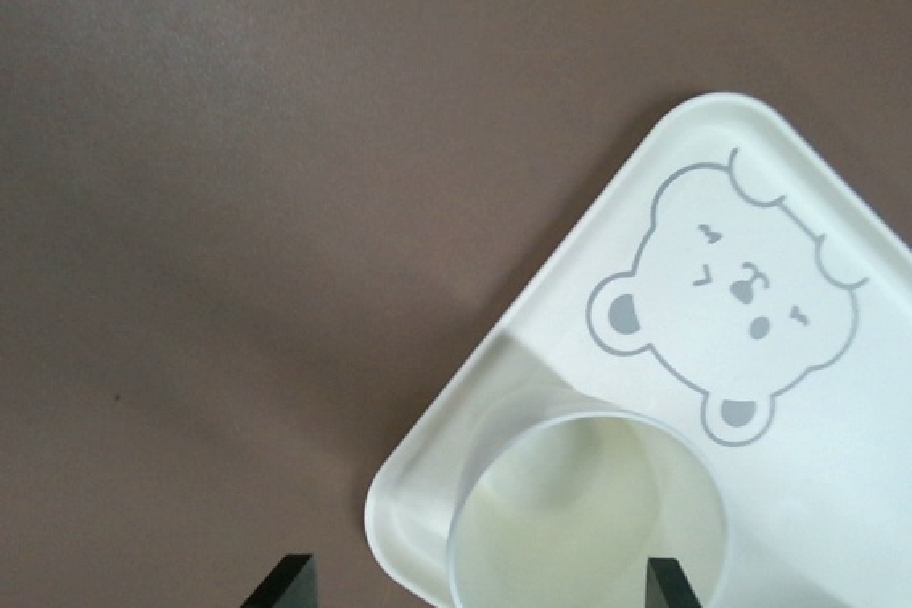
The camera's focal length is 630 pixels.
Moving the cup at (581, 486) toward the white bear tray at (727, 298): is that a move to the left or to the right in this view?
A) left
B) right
B
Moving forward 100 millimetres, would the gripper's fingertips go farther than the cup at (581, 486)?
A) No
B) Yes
B
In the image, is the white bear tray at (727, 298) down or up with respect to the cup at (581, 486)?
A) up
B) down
A
